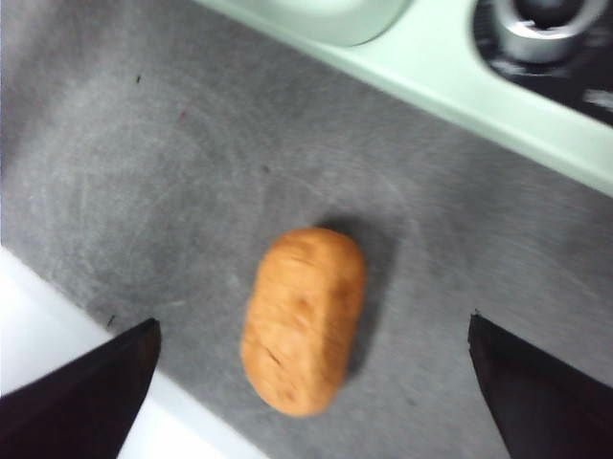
Prompt: Do you know how wide the orange-brown potato seen at 305,318 is?
Response: 0.055 m

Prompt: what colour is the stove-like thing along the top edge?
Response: It's pale mint green, with a black section at the right.

Prompt: longest dimension the orange-brown potato seen at 305,318
Response: 0.088 m

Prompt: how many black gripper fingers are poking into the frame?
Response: Two black fingers are visible, one at each bottom corner.

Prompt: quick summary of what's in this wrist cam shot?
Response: A blurry view of an orange-brown, potato-like object on a dark grey surface, with a pale green stove-like item at the top and black gripper fingers in the bottom corners.

Prompt: Estimate how far from the lens the orange-brown potato seen at 305,318 is.
Response: 0.191 m

